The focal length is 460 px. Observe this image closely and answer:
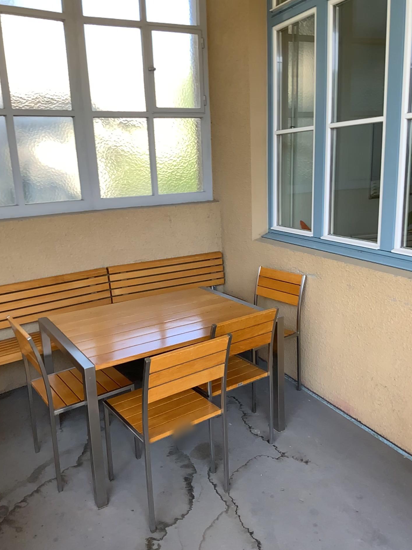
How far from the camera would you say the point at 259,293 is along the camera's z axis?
3.50m

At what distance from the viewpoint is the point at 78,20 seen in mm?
3502

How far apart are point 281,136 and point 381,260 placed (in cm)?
155

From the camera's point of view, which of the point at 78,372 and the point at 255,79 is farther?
the point at 255,79

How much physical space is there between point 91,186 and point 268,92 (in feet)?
5.21

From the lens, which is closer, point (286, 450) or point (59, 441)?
point (286, 450)

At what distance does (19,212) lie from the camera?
3480mm

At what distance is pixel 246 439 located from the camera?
2792 mm

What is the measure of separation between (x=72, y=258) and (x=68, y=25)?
1.76 m

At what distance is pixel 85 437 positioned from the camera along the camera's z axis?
9.07 ft

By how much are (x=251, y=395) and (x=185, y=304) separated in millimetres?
859

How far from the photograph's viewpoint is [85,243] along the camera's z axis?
3735 millimetres

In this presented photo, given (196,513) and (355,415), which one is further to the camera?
(355,415)

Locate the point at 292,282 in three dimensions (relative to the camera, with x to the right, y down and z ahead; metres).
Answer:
(0.62, 0.05, 3.31)

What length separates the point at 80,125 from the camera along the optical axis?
368 centimetres

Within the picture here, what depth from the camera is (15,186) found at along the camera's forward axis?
3.48 m

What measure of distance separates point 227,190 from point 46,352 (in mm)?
2287

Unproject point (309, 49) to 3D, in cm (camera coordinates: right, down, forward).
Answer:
(83, -181, 370)

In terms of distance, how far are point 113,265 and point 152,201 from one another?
642 millimetres

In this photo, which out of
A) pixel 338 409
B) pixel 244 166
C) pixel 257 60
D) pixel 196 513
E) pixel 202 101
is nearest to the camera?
pixel 196 513

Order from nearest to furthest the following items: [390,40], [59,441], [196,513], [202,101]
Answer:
[196,513] < [390,40] < [59,441] < [202,101]

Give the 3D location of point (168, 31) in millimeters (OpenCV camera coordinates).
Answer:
(-314, -2024, 3837)

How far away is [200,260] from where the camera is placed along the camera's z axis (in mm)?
4189
